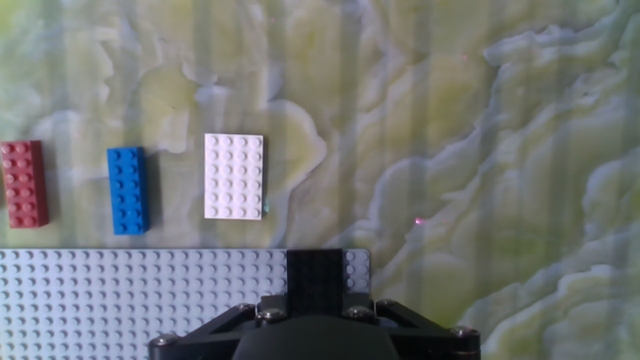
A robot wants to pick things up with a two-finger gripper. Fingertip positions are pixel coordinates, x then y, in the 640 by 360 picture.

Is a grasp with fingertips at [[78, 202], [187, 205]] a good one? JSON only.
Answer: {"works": true}

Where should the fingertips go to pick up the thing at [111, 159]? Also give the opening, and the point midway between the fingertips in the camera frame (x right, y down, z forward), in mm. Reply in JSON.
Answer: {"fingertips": [[97, 190], [166, 188]], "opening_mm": 38, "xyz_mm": [-106, 8, 252]}

